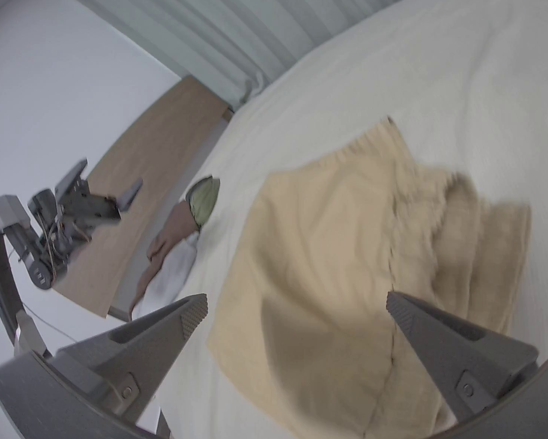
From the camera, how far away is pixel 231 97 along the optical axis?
120.5 centimetres

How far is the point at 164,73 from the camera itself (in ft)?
3.525

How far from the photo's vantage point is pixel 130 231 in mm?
840

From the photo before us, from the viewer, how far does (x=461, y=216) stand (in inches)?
3.73

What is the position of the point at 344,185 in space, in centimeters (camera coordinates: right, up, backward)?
(6.6, 3.2, -17.1)

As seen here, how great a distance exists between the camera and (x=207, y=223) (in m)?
0.501

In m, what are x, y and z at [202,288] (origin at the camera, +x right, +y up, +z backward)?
(-0.132, -0.128, -0.342)

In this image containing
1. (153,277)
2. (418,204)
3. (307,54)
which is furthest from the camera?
(307,54)

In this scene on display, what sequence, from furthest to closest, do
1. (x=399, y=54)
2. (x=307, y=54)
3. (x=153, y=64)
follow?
(x=153, y=64), (x=307, y=54), (x=399, y=54)

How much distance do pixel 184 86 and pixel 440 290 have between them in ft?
5.108

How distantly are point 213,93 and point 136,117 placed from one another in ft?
1.884

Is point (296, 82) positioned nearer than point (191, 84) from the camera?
Yes

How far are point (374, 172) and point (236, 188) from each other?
35.0cm

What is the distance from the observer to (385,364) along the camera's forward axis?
92mm

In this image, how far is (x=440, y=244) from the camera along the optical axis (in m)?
0.102

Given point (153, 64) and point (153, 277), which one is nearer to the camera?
point (153, 277)

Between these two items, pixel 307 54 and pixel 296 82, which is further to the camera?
pixel 307 54

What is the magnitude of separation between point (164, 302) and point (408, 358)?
0.486 meters

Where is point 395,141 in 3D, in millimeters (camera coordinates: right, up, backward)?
(116, 73, -154)

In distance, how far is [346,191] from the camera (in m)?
0.168

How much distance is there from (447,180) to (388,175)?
5.2cm

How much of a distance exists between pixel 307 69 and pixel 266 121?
32.0 centimetres

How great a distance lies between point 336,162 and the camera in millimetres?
204
